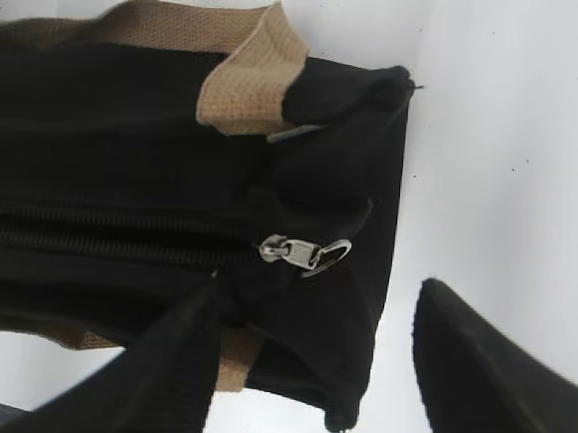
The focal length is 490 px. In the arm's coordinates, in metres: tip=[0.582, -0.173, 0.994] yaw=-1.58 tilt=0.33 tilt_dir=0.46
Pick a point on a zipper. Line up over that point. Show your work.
Zipper: at (304, 251)
Going straight down, the gripper lands at: (338, 269)
Offset right in the picture ≈ -0.009 m
Offset up in the picture ≈ 0.010 m
Picture right, in the arm's axes = (cos(yaw), sin(yaw)) = (cos(-1.58), sin(-1.58)) = (-0.009, -1.000)
Picture up, in the arm's axes = (-sin(yaw), cos(yaw)) = (1.000, -0.009)
Move = offset right × picture right + offset up × picture up = -0.009 × (-0.009, -1.000) + 0.010 × (1.000, -0.009) = (0.010, 0.009) m
Goal = tip + move = (0.582, -0.173) + (0.010, 0.009) = (0.592, -0.164) m
Distance to move = √(0.010² + 0.009²) = 0.013 m
Lined up before the move (within 0.02 m)? 0.013 < 0.02, so yes
